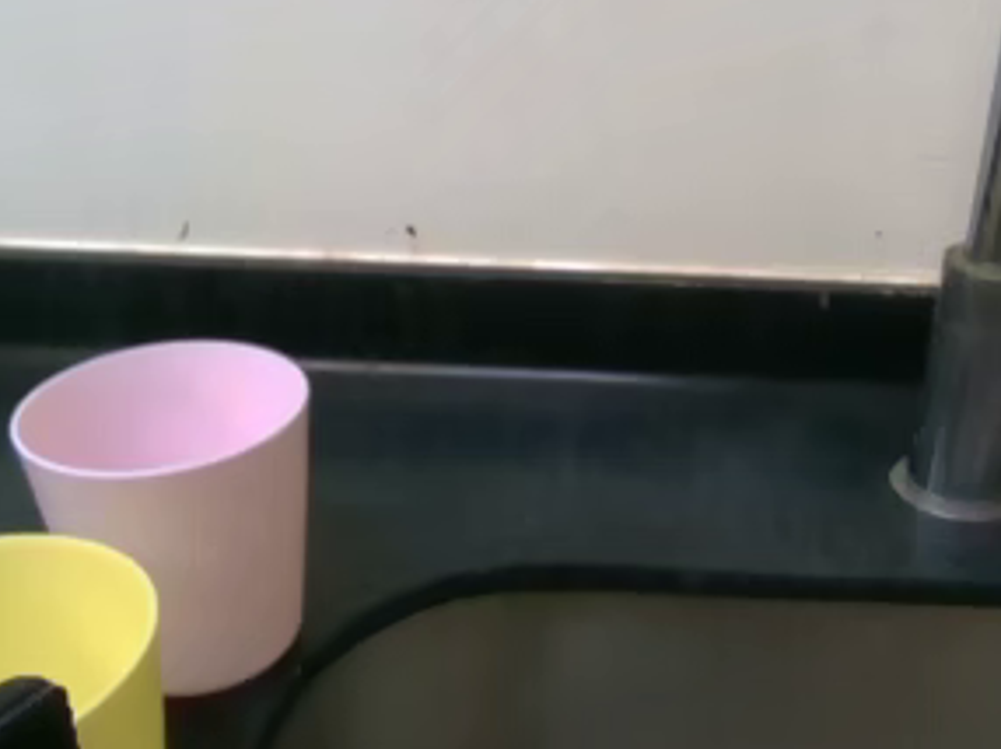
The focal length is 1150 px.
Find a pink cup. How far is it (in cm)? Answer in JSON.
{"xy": [159, 432], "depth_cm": 33.6}
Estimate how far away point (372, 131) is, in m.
0.477
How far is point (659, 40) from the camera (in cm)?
45.7
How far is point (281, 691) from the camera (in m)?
0.330
